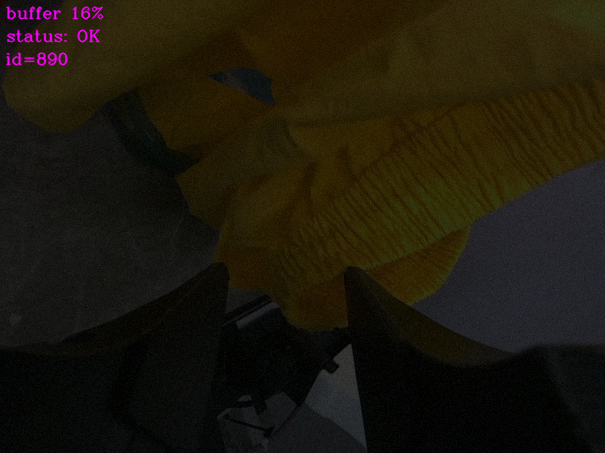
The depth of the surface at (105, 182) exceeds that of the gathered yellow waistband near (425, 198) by 232 mm.
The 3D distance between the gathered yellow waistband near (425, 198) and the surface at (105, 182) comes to 340 mm.
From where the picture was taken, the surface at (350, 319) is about 142 mm away.
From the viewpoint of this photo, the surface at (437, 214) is 141 mm away.
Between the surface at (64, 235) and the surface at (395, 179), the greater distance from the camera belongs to the surface at (64, 235).
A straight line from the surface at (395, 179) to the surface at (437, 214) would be 21 mm long.
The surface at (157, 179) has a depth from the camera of 420 mm.
